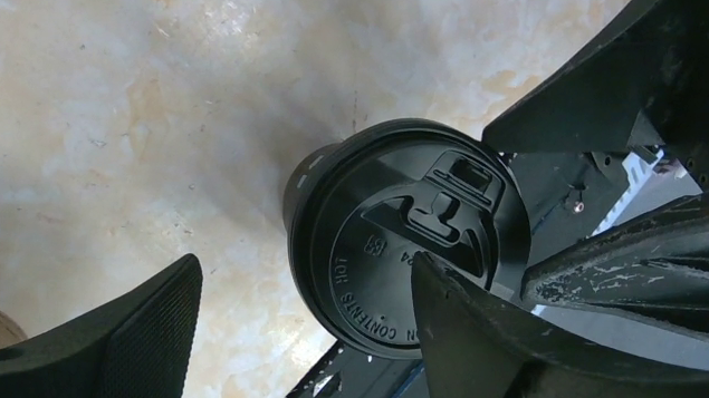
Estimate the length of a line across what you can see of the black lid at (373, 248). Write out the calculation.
Physical size ~ 8.7 cm
Endpoints: (302, 297), (502, 162)
Apparent size = sqrt((502 - 302)**2 + (297 - 162)**2) = 241 px
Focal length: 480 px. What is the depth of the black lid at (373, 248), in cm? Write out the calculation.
Distance from the camera = focal length * physical size / apparent size = 480 * 8.7 / 241 = 17.3 cm
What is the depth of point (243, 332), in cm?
26.6
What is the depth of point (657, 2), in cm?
17.3
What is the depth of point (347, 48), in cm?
25.6
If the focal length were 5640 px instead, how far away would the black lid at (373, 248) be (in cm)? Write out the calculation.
Distance from the camera = focal length * physical size / apparent size = 5640 * 8.7 / 241 = 203.6 cm
